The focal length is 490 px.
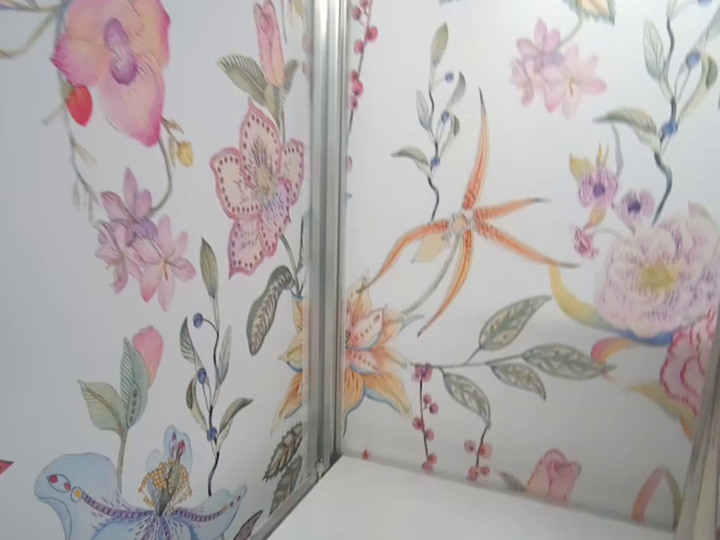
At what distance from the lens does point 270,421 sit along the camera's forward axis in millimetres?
542

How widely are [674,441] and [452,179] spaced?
0.35m

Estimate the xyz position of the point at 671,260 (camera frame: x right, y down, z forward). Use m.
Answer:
(0.309, -0.006, 0.509)

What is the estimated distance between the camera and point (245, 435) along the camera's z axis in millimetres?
497

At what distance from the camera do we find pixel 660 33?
0.50 m

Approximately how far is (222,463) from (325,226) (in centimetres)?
27.9

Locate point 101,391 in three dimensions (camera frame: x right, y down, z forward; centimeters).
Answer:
(-18.2, 8.1, 33.4)

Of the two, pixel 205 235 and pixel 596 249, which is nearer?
pixel 205 235

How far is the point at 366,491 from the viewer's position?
0.52 meters

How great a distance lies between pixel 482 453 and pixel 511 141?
33.4 cm

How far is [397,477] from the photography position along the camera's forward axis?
54.9cm

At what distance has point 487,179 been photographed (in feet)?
1.85

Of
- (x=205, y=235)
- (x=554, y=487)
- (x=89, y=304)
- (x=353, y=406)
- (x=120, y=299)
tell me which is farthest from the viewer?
(x=353, y=406)

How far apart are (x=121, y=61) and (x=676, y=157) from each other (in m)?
0.49

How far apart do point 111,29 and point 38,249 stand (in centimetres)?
14.3

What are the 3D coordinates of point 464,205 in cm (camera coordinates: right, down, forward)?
(11.6, -6.4, 57.3)

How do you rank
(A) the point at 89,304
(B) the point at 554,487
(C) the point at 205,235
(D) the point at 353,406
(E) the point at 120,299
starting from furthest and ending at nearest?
(D) the point at 353,406 → (B) the point at 554,487 → (C) the point at 205,235 → (E) the point at 120,299 → (A) the point at 89,304

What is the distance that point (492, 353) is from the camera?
0.57m

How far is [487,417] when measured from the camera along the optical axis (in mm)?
578

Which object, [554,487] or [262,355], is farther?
[554,487]

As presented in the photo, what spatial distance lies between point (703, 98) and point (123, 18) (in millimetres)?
499

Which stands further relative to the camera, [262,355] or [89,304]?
[262,355]

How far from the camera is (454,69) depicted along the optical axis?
0.56 m
